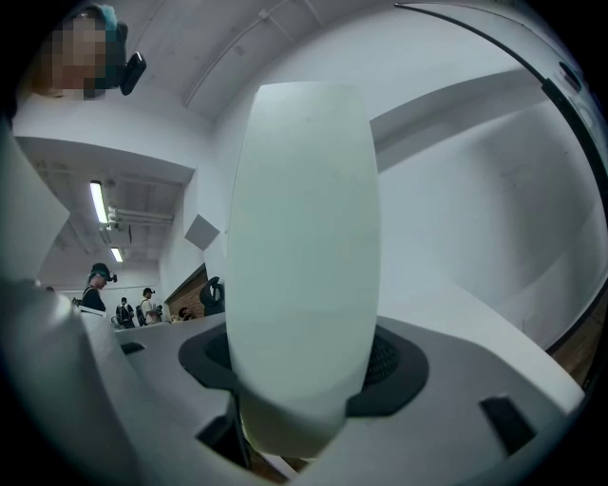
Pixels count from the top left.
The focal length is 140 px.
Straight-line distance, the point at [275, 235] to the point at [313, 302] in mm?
37
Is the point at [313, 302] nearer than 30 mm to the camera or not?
No
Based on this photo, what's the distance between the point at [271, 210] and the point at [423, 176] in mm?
742
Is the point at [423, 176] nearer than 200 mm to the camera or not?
No
